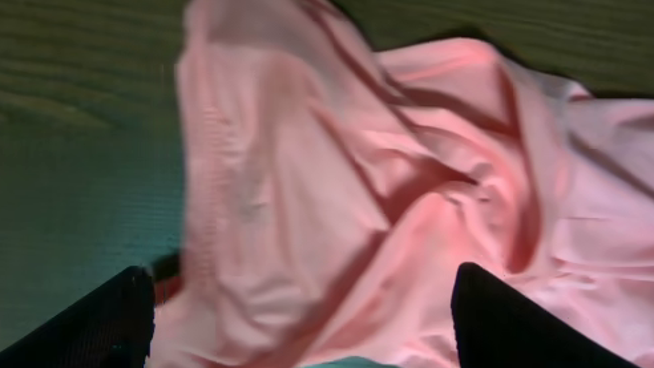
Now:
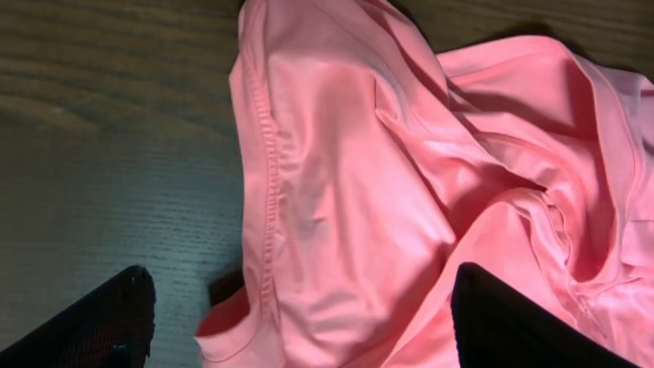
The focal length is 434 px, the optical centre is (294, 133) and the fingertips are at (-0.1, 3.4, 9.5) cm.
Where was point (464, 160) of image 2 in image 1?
[401, 151]
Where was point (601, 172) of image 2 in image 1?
[529, 168]
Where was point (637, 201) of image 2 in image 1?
[567, 198]
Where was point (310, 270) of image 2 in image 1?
[250, 253]
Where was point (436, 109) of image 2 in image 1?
[371, 102]
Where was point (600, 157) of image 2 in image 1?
[527, 154]
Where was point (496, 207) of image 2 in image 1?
[431, 199]
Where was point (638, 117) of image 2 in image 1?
[565, 119]
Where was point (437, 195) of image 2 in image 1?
[373, 185]
